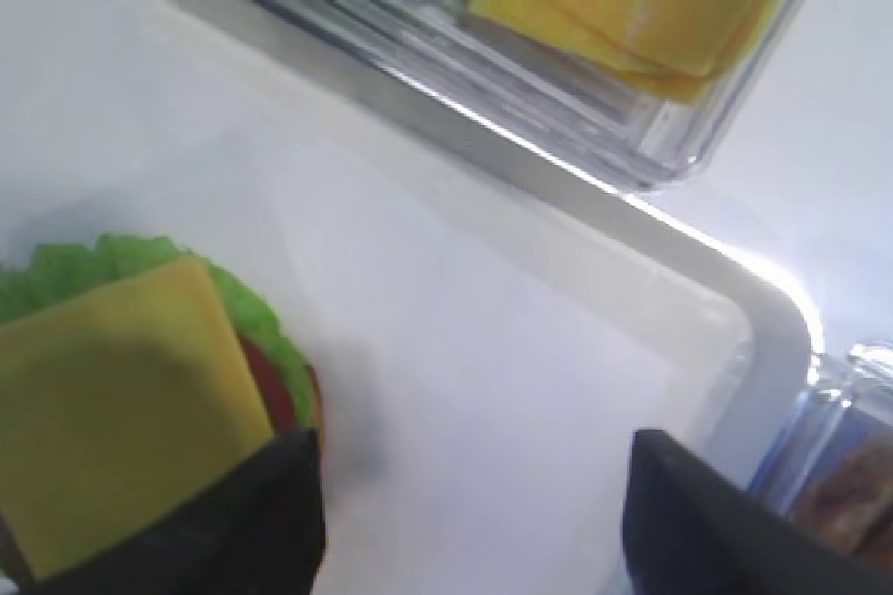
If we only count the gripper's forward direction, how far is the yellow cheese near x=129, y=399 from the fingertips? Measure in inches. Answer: about 3.0 in
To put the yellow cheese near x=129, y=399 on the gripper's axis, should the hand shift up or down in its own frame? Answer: down
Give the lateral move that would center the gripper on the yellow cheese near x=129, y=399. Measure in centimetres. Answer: 9.6 cm to the left
